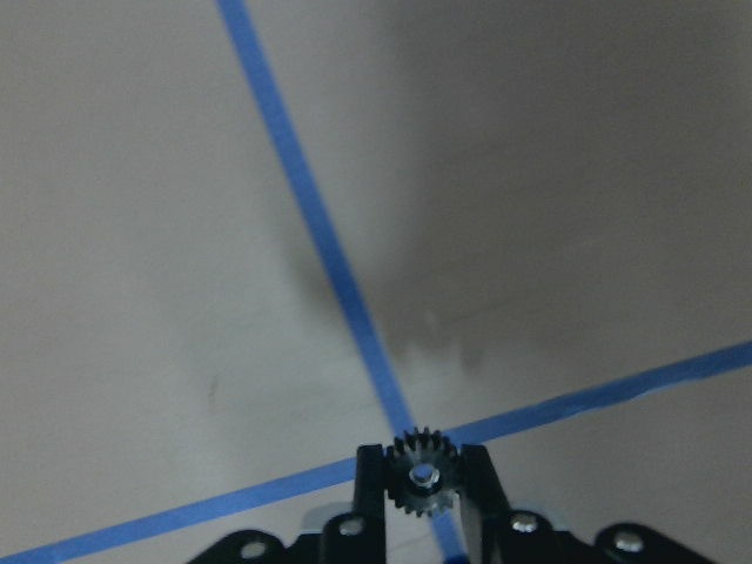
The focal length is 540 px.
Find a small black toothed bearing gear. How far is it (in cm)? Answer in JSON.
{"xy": [421, 458], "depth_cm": 14.3}
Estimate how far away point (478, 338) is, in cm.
21.6
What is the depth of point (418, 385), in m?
0.219
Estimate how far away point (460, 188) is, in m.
0.206
